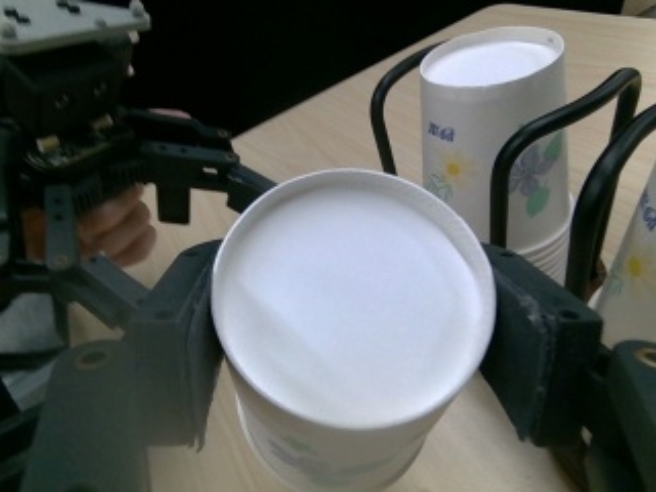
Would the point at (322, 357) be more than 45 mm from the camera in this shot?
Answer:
Yes.
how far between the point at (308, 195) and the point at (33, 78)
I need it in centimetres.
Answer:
My estimate is 13.8 cm.
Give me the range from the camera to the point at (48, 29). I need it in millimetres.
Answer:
156 mm or so.
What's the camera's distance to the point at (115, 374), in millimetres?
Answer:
Looks like 61 mm.
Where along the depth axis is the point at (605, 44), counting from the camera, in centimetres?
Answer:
Roughly 43.4 cm.
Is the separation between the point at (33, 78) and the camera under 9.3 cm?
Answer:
No.
